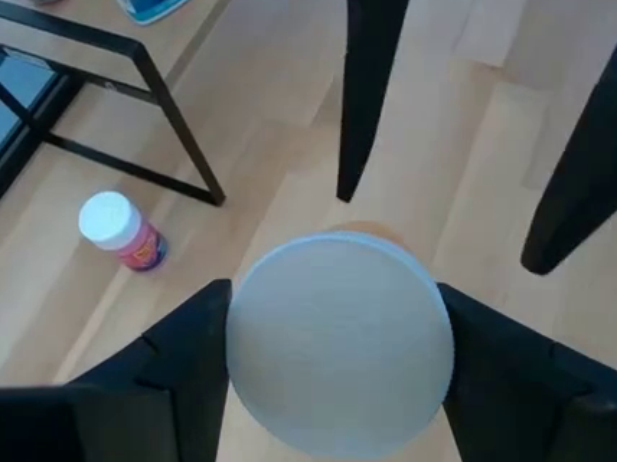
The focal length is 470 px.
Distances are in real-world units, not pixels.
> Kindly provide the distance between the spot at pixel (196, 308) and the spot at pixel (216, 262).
about 0.298 meters
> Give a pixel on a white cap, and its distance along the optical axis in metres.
(339, 343), 0.105 meters
